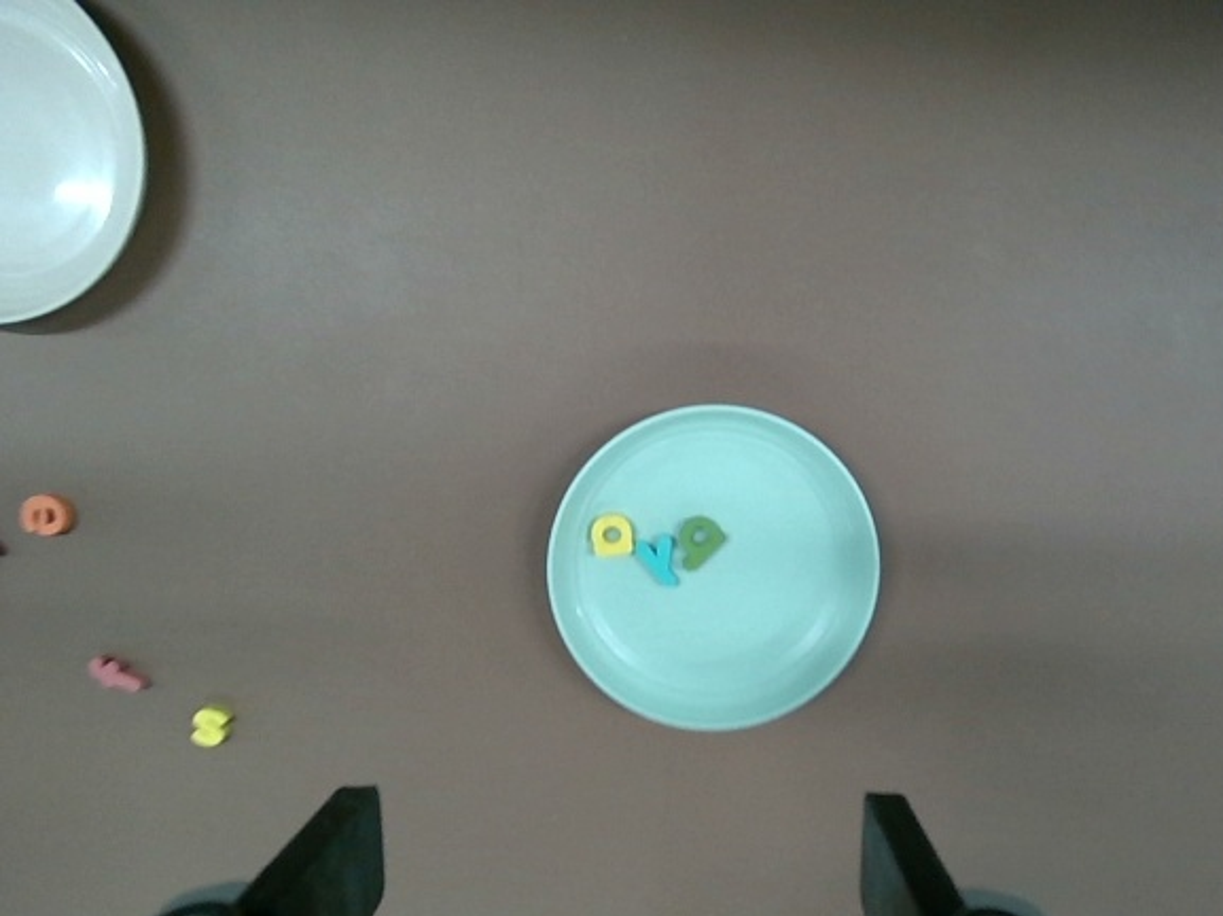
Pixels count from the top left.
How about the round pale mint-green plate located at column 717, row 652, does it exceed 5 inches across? Yes
